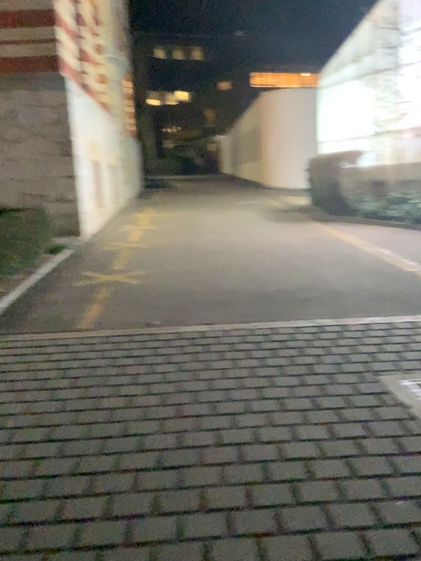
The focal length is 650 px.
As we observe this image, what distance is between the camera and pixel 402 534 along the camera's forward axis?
2.43m

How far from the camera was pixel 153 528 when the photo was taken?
8.35 feet

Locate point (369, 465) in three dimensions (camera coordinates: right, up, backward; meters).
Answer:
(0.74, -0.87, -3.00)

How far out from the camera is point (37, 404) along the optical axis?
3896 mm

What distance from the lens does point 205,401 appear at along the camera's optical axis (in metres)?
3.88

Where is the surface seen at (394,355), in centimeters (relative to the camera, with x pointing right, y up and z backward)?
(131, -54, -458)

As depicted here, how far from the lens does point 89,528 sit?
8.42ft

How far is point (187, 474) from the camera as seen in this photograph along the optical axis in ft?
9.82

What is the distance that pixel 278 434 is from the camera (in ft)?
11.1

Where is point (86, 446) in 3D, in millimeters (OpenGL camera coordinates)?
(-627, -847, -3315)

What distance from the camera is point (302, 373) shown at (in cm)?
428

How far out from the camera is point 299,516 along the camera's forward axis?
2597mm
